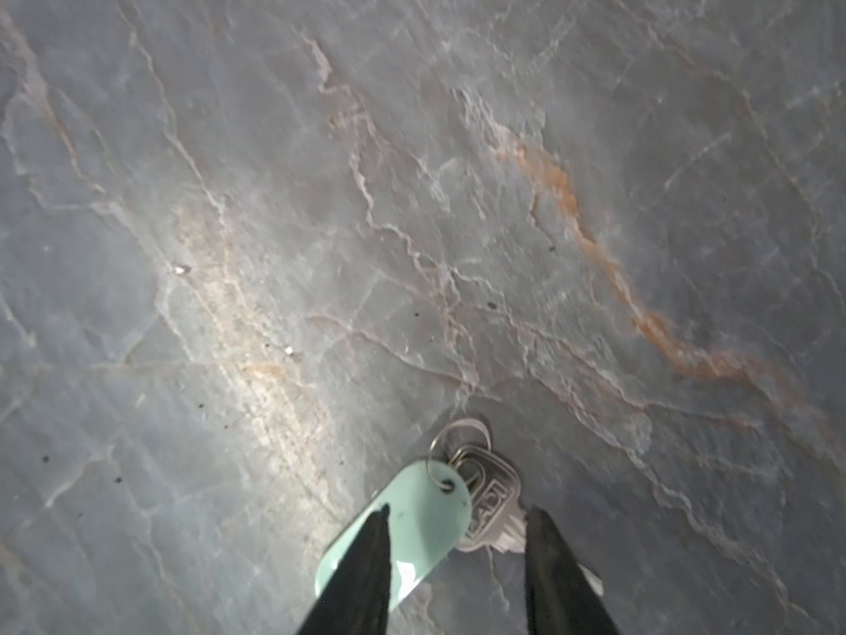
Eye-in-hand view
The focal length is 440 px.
Align with the silver key at pixel (493, 498): left or right? -> Going by the photo, right.
How far would the fingers have to move in a straight line to touch the mint tag at pixel (412, 505), in centimeters? -> 2.0 centimeters in a straight line.
How far must the end effector move forward until its tips are level with the silver key at pixel (493, 498), in centimeters? -> Roughly 1.9 centimeters.
